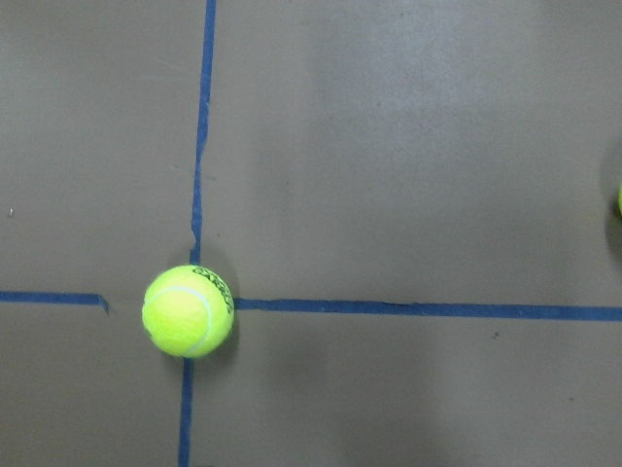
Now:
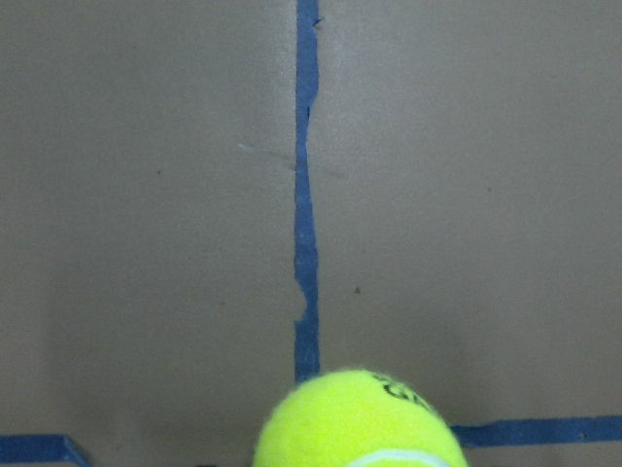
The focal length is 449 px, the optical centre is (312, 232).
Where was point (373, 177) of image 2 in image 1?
[230, 179]
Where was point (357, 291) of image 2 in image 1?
[217, 235]
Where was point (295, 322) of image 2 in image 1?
[190, 249]
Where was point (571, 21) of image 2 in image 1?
[346, 84]
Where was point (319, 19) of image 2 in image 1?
[210, 98]
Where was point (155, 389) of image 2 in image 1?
[132, 277]
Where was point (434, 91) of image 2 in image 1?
[264, 133]
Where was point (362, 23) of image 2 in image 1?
[230, 99]
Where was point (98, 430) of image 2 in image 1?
[110, 292]
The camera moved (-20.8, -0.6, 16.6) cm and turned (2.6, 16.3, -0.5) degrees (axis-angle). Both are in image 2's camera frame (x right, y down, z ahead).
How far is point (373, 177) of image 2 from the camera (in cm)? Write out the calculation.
Match in image 1: (230, 179)
Lens distortion: small
Corrected for the turn = (230, 179) rotated by (-2.6, -16.3, 0.5) degrees = (88, 194)
Parallax in x = 88 - 373 = -285 px
Pixels from centre = 88 - 312 = -224 px
Depth = (focal length · move right - pixels from centre · move ahead) / parallax = (449 · (-20.8) - (-224) · 16.6) / (-285) = (-9339.2 - (-3718.4)) / (-285) = -5620.8 / (-285) = 19.7 cm
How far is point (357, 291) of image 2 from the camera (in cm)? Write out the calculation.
Match in image 1: (217, 235)
Lens distortion: small
Corrected for the turn = (217, 235) rotated by (-2.6, -16.3, 0.5) degrees = (70, 255)
Parallax in x = 70 - 357 = -287 px
Pixels from centre = 70 - 312 = -242 px
Depth = (focal length · move right - pixels from centre · move ahead) / parallax = (449 · (-20.8) - (-242) · 16.6) / (-287) = (-9339.2 - (-4017.2)) / (-287) = -5322 / (-287) = 18.5 cm
